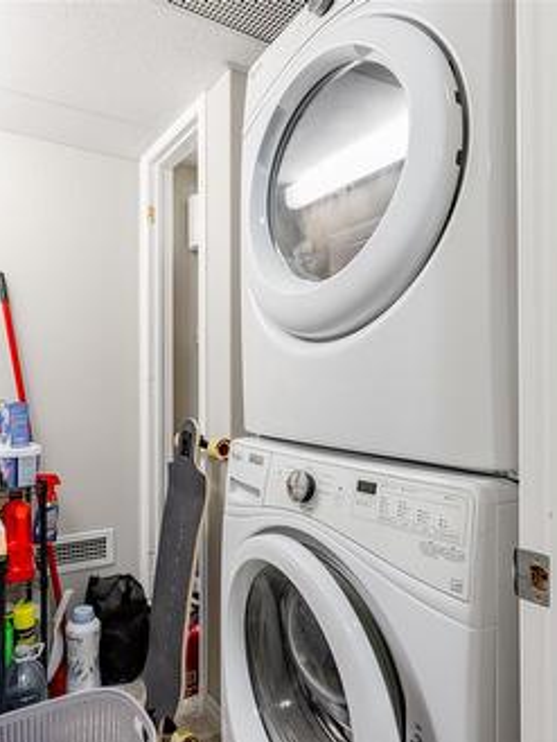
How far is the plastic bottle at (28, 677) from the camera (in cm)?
155.7
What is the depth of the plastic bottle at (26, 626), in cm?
159.3
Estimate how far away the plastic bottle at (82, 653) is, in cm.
169.8
